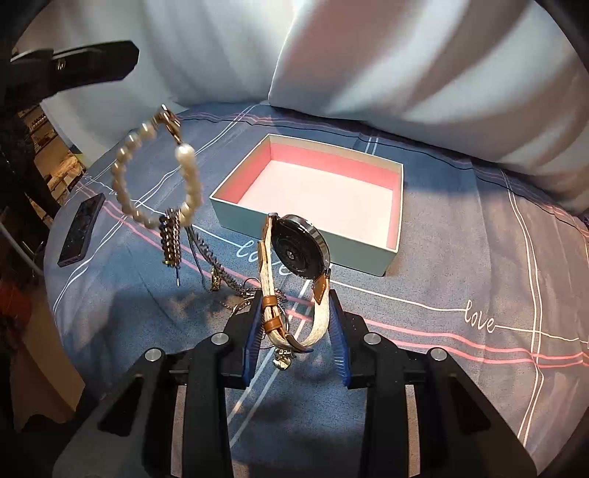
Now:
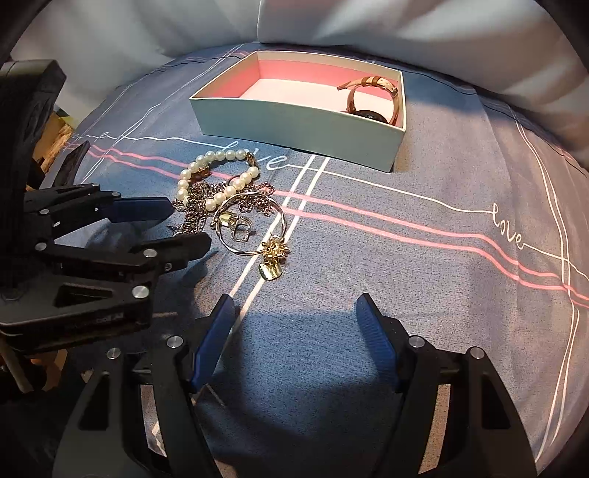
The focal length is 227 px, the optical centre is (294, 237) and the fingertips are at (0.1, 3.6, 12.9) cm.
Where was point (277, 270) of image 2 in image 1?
[287, 362]
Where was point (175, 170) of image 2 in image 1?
[197, 263]
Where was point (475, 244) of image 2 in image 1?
[443, 342]
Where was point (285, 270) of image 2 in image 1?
[294, 362]
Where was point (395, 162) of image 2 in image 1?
[387, 269]
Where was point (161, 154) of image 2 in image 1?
[182, 242]
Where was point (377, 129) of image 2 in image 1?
[373, 250]
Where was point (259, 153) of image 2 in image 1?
[273, 256]
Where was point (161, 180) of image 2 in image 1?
[186, 271]
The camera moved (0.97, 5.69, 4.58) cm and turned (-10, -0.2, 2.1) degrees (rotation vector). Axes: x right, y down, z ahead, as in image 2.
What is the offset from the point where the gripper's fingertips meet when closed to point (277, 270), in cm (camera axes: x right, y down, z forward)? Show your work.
In image 1: (287, 362)
Lens distortion: too large to triangulate
Depth ≈ 14.5 cm
Right of the camera = (x - centre x) * depth / focal length = (277 - 294) * 14.5 / 227 = -1.1 cm
Down from the camera = (y - centre y) * depth / focal length = (270 - 237) * 14.5 / 227 = 2.1 cm
From the fingertips = (right, down, depth) - fingertips = (-1.1, 2.1, 14.5) - (0.1, 3.6, 12.9) = (-1.2, -1.5, 1.6) cm
If I closed now, would that point be between the fingertips? no
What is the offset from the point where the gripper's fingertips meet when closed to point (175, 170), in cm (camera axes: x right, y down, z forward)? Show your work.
In image 1: (197, 263)
Lens distortion: too large to triangulate
Depth ≈ 19.4 cm
Right of the camera ≈ -11.7 cm
Down from the camera ≈ -6.6 cm
From the fingertips = (right, down, depth) - fingertips = (-11.7, -6.6, 19.4) - (0.1, 3.6, 12.9) = (-11.8, -10.2, 6.5) cm
If I closed now, would that point be between the fingertips? no
